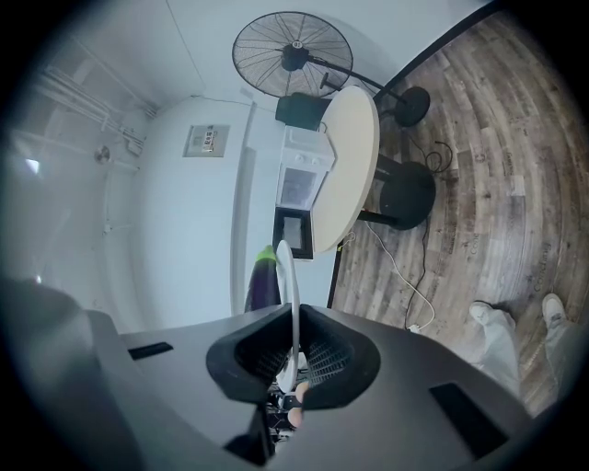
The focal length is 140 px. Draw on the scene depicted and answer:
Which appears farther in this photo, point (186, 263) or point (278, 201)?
point (186, 263)

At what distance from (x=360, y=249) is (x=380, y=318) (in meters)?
0.760

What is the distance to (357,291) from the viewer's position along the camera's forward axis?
1.465 meters

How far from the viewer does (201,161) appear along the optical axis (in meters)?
1.354

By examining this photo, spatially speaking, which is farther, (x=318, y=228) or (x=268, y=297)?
(x=318, y=228)

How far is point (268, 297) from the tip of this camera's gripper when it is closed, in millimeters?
35

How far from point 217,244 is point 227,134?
135.1 cm

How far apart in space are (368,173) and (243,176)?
5.265 feet

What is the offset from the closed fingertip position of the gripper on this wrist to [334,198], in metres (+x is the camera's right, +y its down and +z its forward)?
(0.178, -0.226, 0.498)

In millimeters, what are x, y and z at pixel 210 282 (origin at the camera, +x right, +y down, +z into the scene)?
(-1090, 588, 1540)

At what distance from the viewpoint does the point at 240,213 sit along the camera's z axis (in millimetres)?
1634

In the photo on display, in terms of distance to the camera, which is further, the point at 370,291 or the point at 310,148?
the point at 370,291

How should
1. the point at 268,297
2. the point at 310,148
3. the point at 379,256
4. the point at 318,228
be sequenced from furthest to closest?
the point at 379,256 → the point at 318,228 → the point at 310,148 → the point at 268,297

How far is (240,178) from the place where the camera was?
5.203 feet

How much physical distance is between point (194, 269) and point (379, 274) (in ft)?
6.836

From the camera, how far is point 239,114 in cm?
135.0

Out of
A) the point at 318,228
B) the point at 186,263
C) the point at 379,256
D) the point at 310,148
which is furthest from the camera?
the point at 186,263

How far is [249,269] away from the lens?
1.725m

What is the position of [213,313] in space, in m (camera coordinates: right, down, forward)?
(-1.127, 1.050, 1.587)

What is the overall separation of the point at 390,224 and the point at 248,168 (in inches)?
65.71

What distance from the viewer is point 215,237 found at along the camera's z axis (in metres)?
1.496

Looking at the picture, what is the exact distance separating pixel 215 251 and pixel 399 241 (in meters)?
1.892

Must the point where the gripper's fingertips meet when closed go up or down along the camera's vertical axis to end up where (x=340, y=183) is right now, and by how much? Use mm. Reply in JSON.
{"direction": "up", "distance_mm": 276}

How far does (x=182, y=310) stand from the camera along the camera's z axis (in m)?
1.494

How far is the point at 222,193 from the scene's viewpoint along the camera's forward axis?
145.1 cm

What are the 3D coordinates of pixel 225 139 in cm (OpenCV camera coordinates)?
(-86.3, -118.6, 138.3)

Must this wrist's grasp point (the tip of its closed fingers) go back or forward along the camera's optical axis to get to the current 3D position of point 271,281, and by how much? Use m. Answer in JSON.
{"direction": "forward", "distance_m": 0.038}
